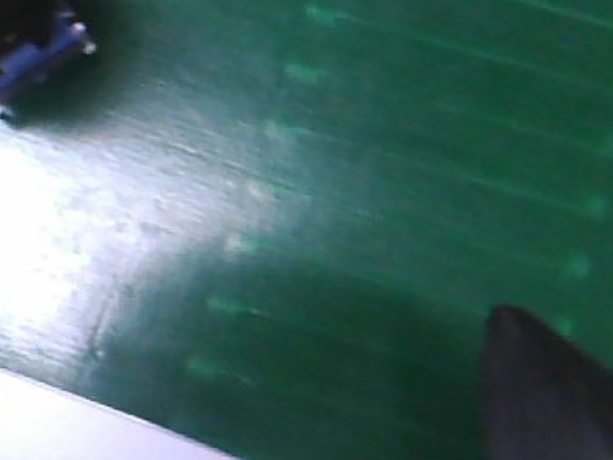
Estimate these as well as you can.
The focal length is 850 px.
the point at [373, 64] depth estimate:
19.6 centimetres
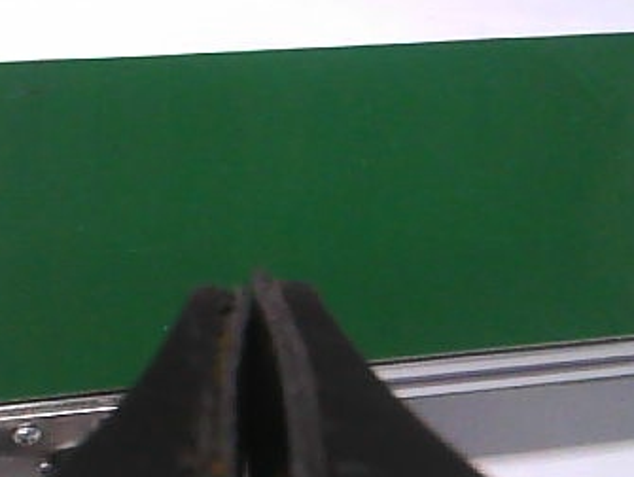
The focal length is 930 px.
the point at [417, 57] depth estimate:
39.6 centimetres
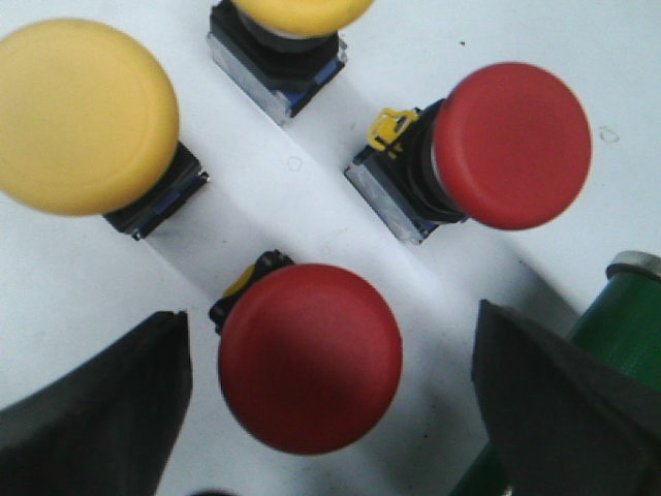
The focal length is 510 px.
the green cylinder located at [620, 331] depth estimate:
12.8 centimetres
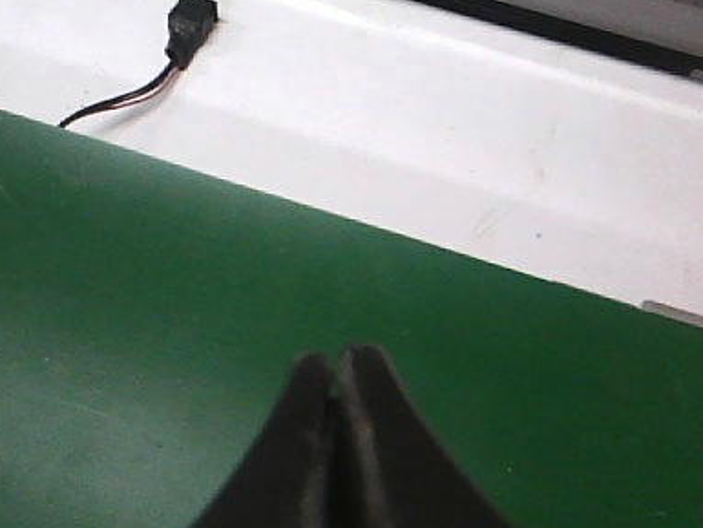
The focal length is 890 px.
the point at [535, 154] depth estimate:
42.9 centimetres
